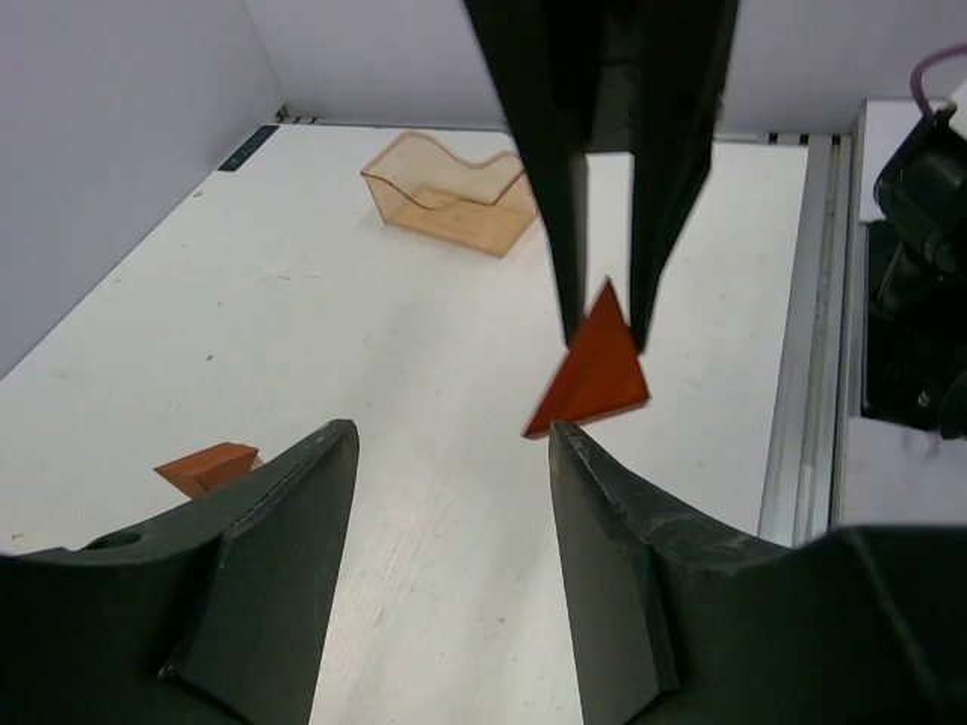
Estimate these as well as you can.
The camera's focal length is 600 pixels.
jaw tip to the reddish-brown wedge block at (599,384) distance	59 mm.
